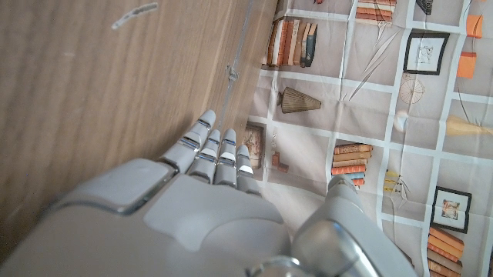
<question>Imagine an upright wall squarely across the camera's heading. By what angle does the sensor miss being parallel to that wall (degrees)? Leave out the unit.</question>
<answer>9</answer>
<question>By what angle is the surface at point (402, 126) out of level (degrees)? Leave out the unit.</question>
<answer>88</answer>
